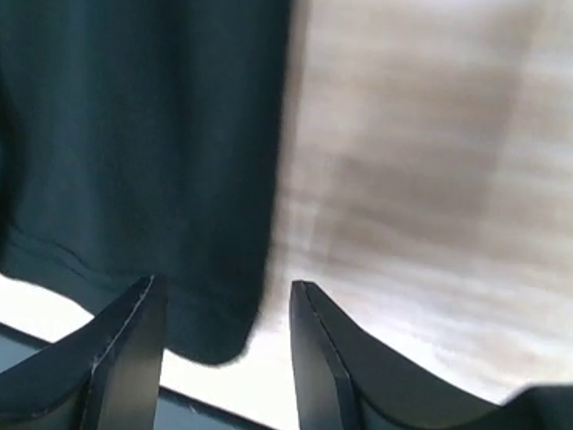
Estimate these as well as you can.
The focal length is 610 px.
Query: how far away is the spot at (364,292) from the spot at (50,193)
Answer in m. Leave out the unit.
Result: 0.092
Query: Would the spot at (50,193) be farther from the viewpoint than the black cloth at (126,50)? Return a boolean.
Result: True
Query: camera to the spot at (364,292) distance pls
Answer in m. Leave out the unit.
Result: 0.154
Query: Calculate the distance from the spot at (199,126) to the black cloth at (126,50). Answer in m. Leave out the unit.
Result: 0.024
